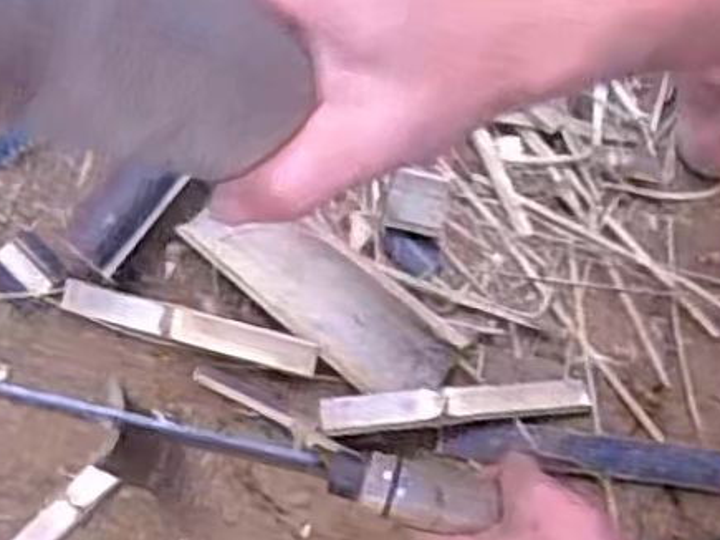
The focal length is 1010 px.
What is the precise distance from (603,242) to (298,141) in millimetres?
545

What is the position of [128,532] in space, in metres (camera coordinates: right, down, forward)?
(-0.174, 0.197, 0.753)

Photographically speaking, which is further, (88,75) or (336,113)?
(336,113)

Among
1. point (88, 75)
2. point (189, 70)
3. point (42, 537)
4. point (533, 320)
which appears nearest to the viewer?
point (88, 75)

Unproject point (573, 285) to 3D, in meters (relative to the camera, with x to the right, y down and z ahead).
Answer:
(0.169, 0.012, 0.813)

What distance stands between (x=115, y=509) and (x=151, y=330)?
138mm

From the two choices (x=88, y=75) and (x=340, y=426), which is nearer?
(x=88, y=75)

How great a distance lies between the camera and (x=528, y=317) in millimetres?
814

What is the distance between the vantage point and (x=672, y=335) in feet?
2.68

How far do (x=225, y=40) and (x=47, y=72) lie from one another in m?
0.07

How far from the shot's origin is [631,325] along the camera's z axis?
0.81 metres

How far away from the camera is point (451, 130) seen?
328 millimetres

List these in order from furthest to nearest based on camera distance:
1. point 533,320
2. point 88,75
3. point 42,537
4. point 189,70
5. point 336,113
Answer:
1. point 533,320
2. point 42,537
3. point 336,113
4. point 189,70
5. point 88,75

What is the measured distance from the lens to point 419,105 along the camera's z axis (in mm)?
323

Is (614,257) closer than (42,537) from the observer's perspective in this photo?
No

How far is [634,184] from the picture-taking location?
84.6 cm

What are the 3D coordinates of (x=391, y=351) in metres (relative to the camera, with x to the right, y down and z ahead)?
(0.025, 0.065, 0.802)

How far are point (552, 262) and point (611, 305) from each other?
0.06m

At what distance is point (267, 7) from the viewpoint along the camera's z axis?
1.018ft

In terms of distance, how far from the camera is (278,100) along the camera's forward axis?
12.23 inches

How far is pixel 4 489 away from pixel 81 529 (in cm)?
7.2

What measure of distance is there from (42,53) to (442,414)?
1.830 ft

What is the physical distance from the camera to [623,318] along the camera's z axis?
0.81 metres
